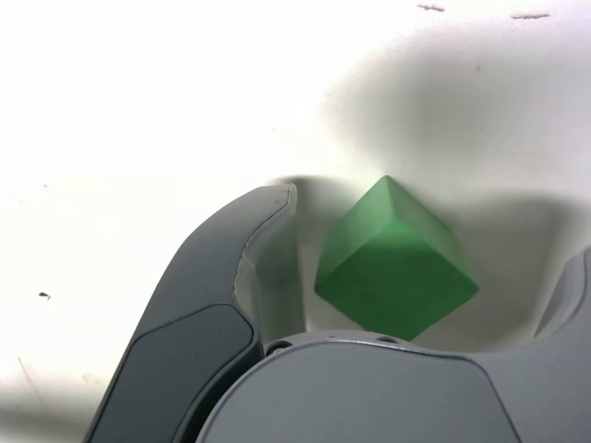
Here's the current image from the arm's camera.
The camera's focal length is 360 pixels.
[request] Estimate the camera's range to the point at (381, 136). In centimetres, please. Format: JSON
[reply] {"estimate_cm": 13.8}
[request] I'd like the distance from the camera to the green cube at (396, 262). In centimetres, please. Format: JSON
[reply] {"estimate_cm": 11.1}
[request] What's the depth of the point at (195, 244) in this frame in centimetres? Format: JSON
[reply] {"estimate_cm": 9.2}
